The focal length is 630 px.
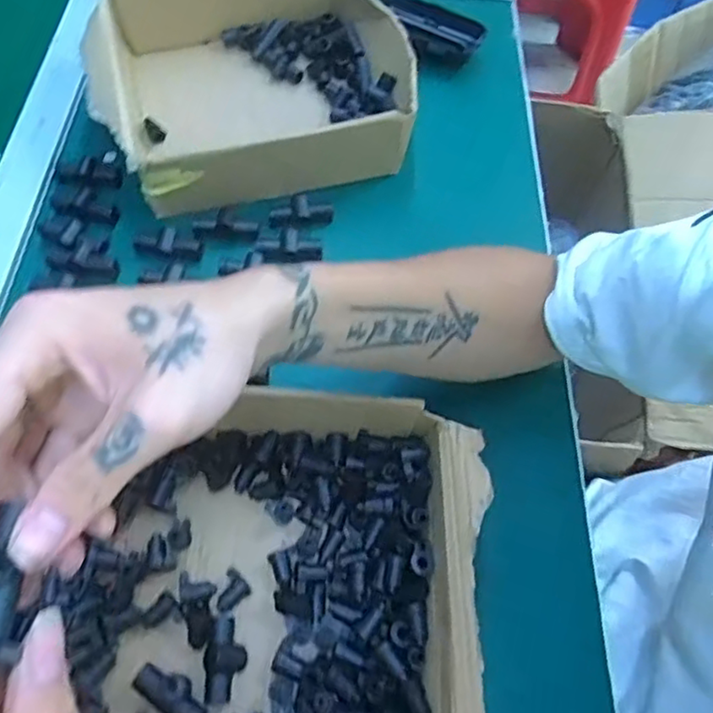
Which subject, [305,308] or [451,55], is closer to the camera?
[305,308]

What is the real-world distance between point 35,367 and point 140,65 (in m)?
0.446

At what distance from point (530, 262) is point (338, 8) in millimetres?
316

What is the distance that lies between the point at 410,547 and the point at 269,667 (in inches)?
3.88

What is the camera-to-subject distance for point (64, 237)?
1.454 feet

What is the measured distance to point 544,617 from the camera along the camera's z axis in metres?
0.415

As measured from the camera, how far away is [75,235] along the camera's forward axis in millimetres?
448

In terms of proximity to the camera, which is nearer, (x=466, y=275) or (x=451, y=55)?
(x=466, y=275)

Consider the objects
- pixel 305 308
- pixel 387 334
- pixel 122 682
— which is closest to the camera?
pixel 305 308

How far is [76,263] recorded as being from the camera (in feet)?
1.427

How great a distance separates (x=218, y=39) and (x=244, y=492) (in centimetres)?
41.7

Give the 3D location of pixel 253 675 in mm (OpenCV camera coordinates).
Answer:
(-56, 168, 359)

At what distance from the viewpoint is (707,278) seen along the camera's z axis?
30.0 centimetres

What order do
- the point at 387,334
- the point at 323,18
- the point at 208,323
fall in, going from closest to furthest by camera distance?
the point at 208,323, the point at 387,334, the point at 323,18

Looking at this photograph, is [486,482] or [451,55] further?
[451,55]

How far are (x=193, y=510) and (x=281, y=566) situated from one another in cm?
6.1

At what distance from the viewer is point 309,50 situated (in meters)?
0.541

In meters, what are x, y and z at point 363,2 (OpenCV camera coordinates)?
(0.006, -0.310, 0.524)

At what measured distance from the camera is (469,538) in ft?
1.130

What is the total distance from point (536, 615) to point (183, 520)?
22.2 cm

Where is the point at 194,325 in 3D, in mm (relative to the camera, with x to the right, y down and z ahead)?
(-57, -11, 222)

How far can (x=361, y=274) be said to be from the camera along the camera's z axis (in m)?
0.303

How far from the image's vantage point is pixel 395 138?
47.2 cm
